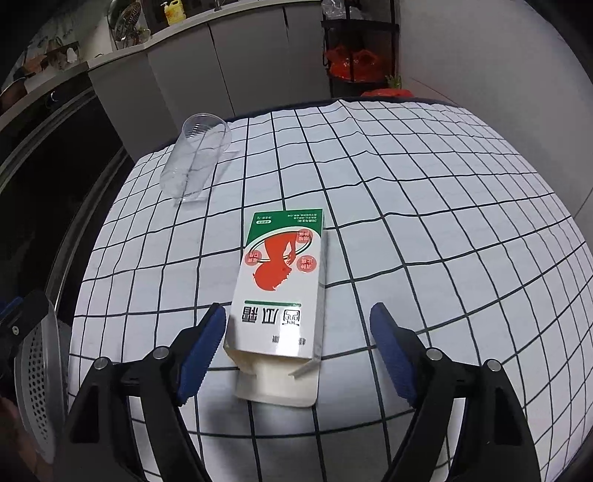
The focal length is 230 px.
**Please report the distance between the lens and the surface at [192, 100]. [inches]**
Around 36.3 inches

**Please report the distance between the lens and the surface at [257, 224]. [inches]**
Around 6.2 inches

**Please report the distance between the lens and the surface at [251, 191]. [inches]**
Around 8.7 inches

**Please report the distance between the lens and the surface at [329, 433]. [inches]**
Around 4.0 inches

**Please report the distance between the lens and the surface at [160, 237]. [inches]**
Around 8.1 inches

